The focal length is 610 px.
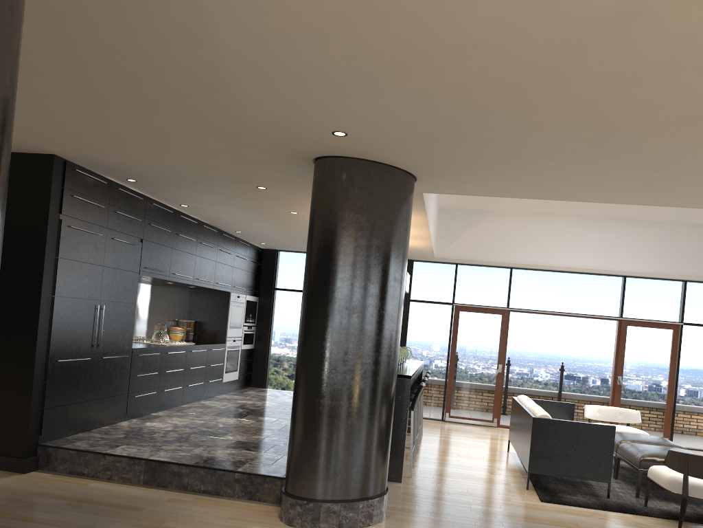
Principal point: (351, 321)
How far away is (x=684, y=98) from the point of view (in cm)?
288

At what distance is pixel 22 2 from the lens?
42.8 inches

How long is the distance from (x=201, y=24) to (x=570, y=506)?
513cm

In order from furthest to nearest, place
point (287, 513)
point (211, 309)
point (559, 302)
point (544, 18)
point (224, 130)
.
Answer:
point (559, 302), point (211, 309), point (287, 513), point (224, 130), point (544, 18)

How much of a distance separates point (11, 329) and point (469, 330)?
715 cm

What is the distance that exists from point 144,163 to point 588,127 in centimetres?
364

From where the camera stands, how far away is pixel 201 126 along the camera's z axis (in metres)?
4.02

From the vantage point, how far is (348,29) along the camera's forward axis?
2.51m

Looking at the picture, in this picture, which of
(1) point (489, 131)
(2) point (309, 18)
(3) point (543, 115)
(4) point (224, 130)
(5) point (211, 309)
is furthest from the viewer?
(5) point (211, 309)

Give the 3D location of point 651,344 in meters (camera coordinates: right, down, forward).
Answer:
(4.91, 0.37, 9.91)

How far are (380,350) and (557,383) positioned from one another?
8.37 m

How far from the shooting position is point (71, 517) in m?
4.23

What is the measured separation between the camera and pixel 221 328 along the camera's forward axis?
956 centimetres

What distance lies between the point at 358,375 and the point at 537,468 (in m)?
2.74

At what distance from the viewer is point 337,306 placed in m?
4.44

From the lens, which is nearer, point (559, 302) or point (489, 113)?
point (489, 113)

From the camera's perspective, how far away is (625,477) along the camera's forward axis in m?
7.16

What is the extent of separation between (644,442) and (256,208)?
17.3ft

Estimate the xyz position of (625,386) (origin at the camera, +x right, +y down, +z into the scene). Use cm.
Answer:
(451, 105, 997)

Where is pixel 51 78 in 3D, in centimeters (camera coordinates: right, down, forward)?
(-167, -136, 339)

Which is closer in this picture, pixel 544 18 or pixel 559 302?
pixel 544 18

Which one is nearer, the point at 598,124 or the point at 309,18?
the point at 309,18

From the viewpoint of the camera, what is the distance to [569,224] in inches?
379
